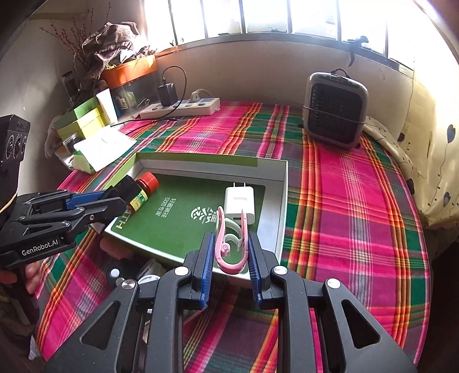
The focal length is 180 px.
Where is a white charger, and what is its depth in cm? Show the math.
Pixel: (238, 197)
Edge pixels: (224, 203), (254, 203)
Span in the image = 254 - 224 = 30 px
Physical span ~ 3.2 cm
Depth = focal length * physical span / span in the image = 180 * 3.2 / 30 = 19.2 cm
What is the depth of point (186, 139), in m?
0.334
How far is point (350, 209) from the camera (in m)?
0.190
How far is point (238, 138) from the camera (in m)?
0.327
